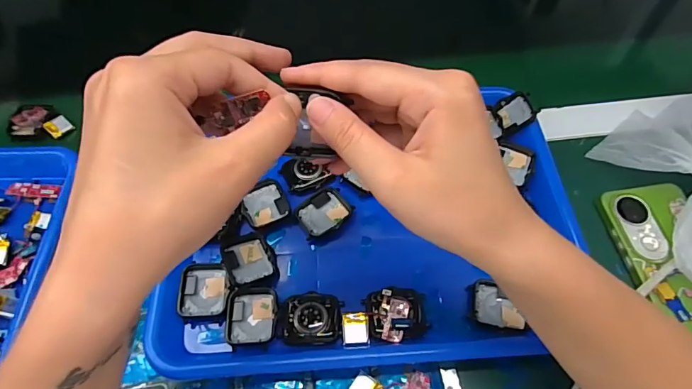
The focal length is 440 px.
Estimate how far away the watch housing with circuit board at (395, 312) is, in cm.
32.1
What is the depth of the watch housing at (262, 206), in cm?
36.9
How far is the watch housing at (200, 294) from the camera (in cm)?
33.3
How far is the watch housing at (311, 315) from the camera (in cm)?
32.0
